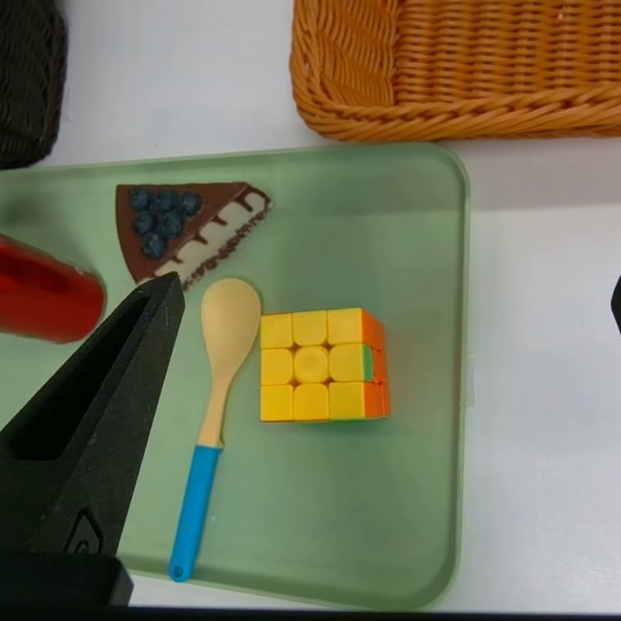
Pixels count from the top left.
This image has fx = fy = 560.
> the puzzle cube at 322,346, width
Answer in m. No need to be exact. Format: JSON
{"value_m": 0.07}
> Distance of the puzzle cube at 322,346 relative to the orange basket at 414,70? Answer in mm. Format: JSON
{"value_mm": 188}
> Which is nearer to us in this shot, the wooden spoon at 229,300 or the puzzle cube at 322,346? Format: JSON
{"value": "puzzle cube"}
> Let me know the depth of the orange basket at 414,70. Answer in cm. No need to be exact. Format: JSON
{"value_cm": 35}
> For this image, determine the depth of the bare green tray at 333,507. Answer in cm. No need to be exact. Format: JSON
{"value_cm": 32}
